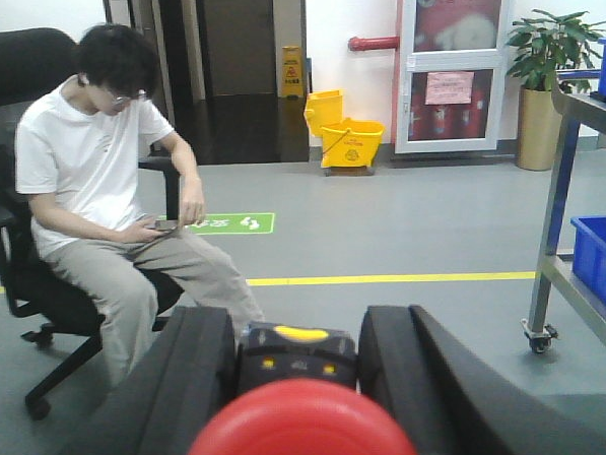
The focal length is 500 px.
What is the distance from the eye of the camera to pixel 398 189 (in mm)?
3190

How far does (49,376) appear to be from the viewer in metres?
1.589

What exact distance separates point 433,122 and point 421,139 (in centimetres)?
14.2

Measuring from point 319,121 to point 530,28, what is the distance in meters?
1.433

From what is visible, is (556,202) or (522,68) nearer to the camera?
(556,202)

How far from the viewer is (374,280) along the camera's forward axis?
7.259ft

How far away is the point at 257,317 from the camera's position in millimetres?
1522

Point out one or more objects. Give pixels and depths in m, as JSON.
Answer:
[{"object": "red button", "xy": [300, 429], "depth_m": 0.078}]

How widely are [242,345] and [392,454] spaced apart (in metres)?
0.045

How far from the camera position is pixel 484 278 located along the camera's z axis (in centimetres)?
220.0

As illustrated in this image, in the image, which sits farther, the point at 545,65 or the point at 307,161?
the point at 307,161

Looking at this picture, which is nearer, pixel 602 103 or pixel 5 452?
pixel 602 103

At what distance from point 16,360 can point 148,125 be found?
3.184ft

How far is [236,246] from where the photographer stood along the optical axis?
8.437ft

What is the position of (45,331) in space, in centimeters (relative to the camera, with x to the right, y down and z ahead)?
(-90.5, 36.5, 178.0)

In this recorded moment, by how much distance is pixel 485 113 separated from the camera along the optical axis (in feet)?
11.255

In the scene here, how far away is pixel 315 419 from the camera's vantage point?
0.079m

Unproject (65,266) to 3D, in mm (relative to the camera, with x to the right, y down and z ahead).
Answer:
(-669, 110, 1421)
